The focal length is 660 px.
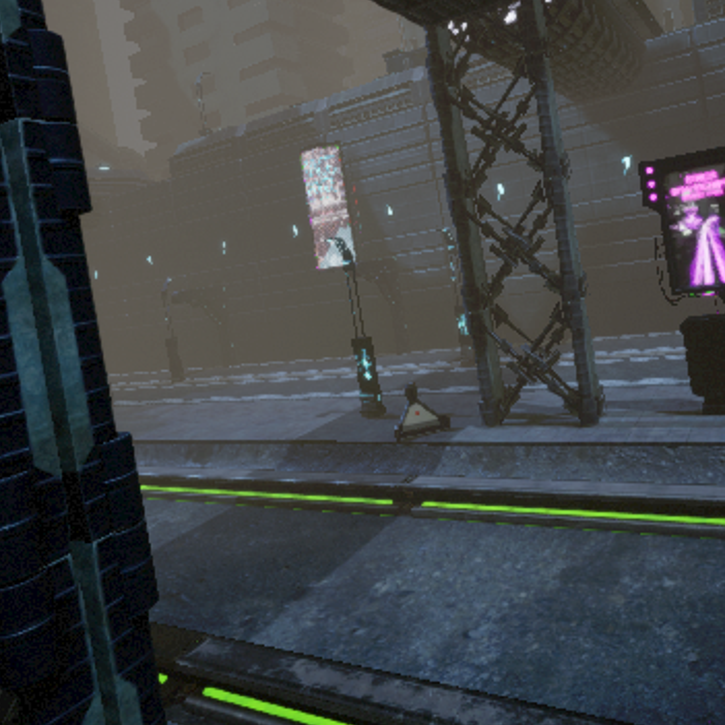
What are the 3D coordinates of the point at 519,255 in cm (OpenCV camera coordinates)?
(391, -271, 1606)

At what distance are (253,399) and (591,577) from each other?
723 inches

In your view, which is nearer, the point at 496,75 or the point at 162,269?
the point at 496,75

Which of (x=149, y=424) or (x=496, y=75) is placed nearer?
(x=149, y=424)

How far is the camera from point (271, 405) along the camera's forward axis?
25678 mm

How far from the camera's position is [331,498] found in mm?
16898

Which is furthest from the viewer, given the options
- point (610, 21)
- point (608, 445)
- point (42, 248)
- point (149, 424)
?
point (149, 424)

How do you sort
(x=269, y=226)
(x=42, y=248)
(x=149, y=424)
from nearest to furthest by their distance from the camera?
(x=42, y=248), (x=149, y=424), (x=269, y=226)

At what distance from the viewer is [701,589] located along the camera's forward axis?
415 inches

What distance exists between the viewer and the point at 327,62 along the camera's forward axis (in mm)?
57366

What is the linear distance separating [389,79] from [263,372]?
16481 mm

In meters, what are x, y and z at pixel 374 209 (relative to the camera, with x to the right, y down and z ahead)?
(0.66, -8.00, 33.49)

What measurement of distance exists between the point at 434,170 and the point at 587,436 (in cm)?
1931

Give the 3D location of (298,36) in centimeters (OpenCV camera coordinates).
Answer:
(-574, -2922, 5620)

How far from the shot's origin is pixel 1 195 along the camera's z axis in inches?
173

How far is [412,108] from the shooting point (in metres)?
31.3

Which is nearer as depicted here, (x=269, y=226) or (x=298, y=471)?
(x=298, y=471)

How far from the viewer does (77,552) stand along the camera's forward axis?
503 centimetres

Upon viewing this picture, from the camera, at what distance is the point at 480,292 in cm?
1722

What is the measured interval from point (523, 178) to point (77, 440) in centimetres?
2740

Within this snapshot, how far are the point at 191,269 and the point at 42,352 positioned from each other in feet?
125

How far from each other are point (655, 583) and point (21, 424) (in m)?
9.97

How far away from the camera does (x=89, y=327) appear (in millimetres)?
4928
